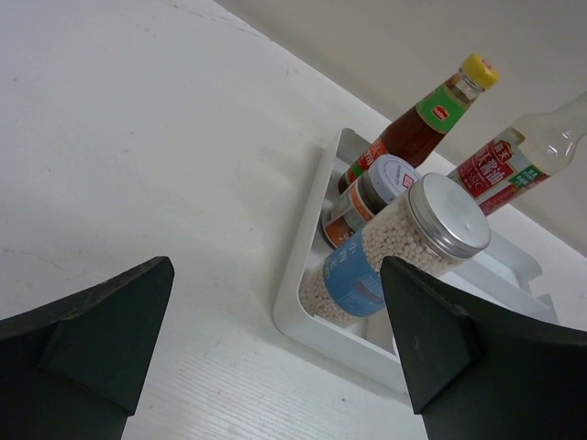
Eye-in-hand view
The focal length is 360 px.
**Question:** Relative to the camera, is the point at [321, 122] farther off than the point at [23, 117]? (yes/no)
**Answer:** yes

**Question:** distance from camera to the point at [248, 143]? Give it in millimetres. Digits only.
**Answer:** 395

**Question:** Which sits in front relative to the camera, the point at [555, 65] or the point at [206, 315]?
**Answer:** point at [206, 315]

